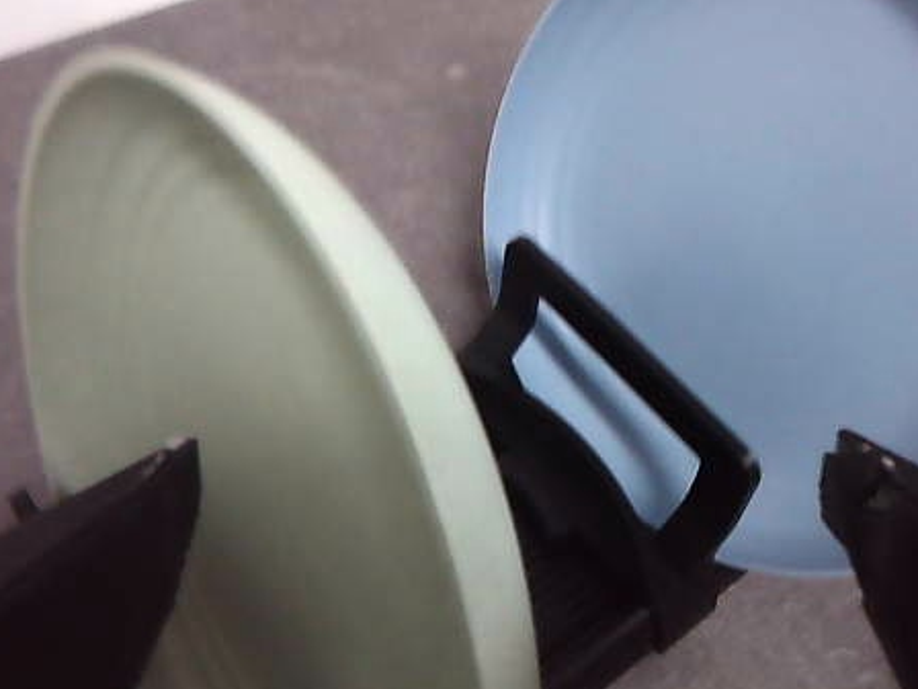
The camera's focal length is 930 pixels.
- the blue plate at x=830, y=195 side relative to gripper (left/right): right
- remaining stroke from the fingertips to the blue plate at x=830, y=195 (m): 0.158
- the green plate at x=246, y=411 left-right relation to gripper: left
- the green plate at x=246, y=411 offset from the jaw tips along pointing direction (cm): 6.4
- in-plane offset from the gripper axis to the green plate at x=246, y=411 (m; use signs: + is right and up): (-0.056, -0.021)
